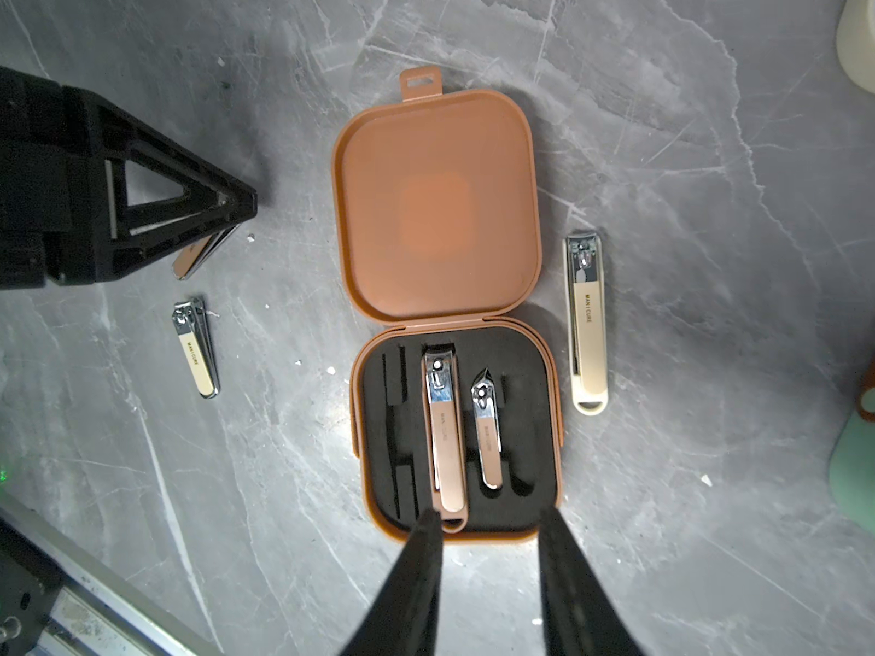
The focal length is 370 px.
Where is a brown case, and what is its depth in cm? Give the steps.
Position in the image: (431, 160)
Edges: (358, 309), (532, 290)
Apparent size = √((532 − 358)² + (309 − 290)²) = 175 px
Real size ≈ 9.2 cm
Depth = focal length × real size / apparent size = 370 × 9.2 / 175 = 19.5 cm
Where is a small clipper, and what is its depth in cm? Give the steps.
Position in the image: (584, 274)
Edges: (582, 234), (590, 414)
Apparent size = √((590 − 582)² + (414 − 234)²) = 180 px
Real size ≈ 8.9 cm
Depth = focal length × real size / apparent size = 370 × 8.9 / 180 = 18.3 cm
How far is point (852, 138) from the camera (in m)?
0.18
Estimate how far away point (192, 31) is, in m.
0.23
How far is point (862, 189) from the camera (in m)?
0.18
